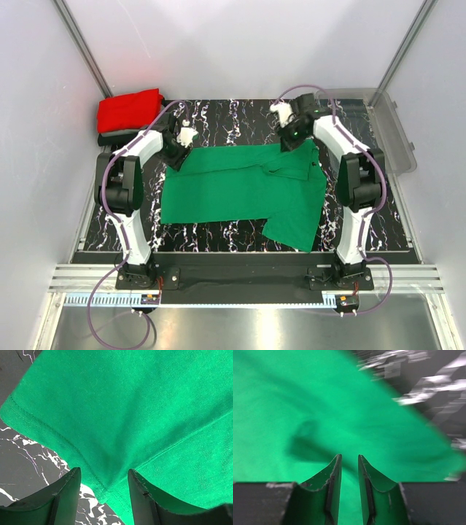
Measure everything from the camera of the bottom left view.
Relative to my fingertips, how far to the side is the green t-shirt at column 142, row 409?
a. left: 1.2 inches
b. right: 1.2 inches
b

I'd like the distance from the camera to the green t-shirt at column 142, row 409.
a. 11.8 inches
b. 5.6 inches
c. 53.0 inches
d. 25.0 inches
b

